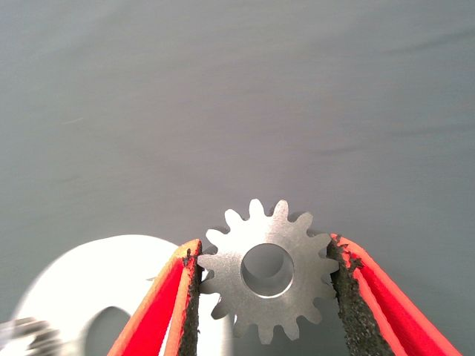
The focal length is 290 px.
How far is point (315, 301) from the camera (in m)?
0.184
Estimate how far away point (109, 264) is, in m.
0.196
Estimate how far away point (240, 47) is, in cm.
24.9
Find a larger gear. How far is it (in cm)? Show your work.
Location: (264, 307)
Edge pixels: (213, 276), (338, 263)
Apparent size = sqrt((338 - 213)**2 + (276 - 263)**2) = 126 px
Physical size ~ 3.6 cm
Depth = focal length * physical size / apparent size = 290 * 3.6 / 126 = 8.3 cm
